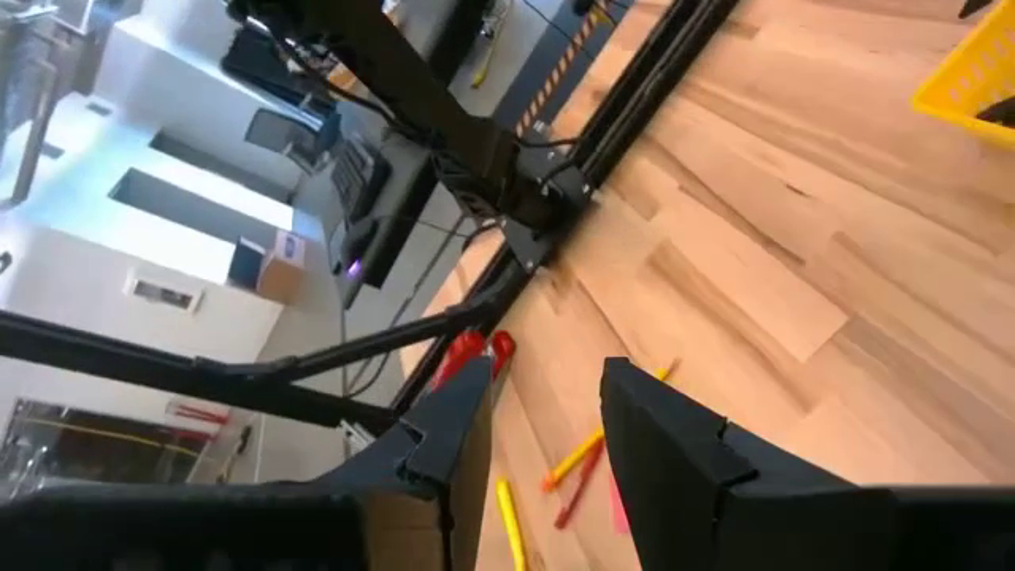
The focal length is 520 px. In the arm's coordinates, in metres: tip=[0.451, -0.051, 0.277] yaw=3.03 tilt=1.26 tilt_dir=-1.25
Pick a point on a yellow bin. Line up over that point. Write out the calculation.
Yellow bin: pixel (971, 81)
Where the gripper would land: (1000, 558)
Error right in the picture: about 0.111 m, ignoring height (the point only appears left of the landing spot because of the viewpoint)
Error up in the picture: about 0.215 m
Picture right, in the arm's axes = (cos(yaw), sin(yaw)) = (cos(3.03), sin(3.03)) = (-0.994, 0.111)
Picture up, in the arm's axes = (-sin(yaw), cos(yaw)) = (-0.111, -0.994)
Move = error right * picture right + error up * picture up = 0.111 * (-0.994, 0.111) + 0.215 * (-0.111, -0.994) = (-0.134, -0.201) m
Target = tip + move = (0.451, -0.051) + (-0.134, -0.201) = (0.317, -0.252) m
Length of the move = sqrt((-0.134)^2 + (-0.201)^2) = 0.242 m
Lined up to begin with (within 0.02 m)? 0.242 >= 0.02, so no
